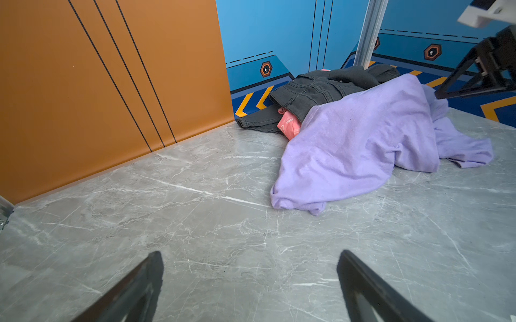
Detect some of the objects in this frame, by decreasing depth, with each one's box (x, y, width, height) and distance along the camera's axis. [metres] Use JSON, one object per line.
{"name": "dark gray denim garment", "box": [236, 64, 164, 69], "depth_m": 0.472}
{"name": "pink cloth", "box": [277, 107, 24, 33], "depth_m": 0.450}
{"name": "purple cloth", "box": [271, 74, 222, 141], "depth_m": 0.351}

